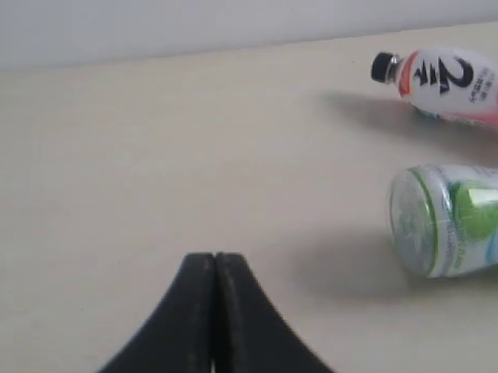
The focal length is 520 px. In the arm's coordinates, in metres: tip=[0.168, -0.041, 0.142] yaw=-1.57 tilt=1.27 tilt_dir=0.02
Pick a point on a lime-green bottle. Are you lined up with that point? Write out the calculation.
Lime-green bottle: at (474, 218)
Where the gripper would land if lowered vertically: below the picture
Offset right in the picture ≈ 0.147 m
Offset up in the picture ≈ 0.148 m
Picture right, in the arm's axes = (cos(yaw), sin(yaw)) = (cos(-1.57), sin(-1.57)) = (0.001, -1.000)
Picture up, in the arm's axes = (-sin(yaw), cos(yaw)) = (1.000, 0.001)
Move = offset right × picture right + offset up × picture up = 0.147 × (0.001, -1.000) + 0.148 × (1.000, 0.001) = (0.148, -0.147) m
Goal = tip + move = (0.168, -0.041) + (0.148, -0.147) = (0.316, -0.188) m
Length of the move = √(0.148² + (-0.147)²) = 0.209 m
Lined up (within 0.02 m)? 0.209 ≥ 0.02, so no
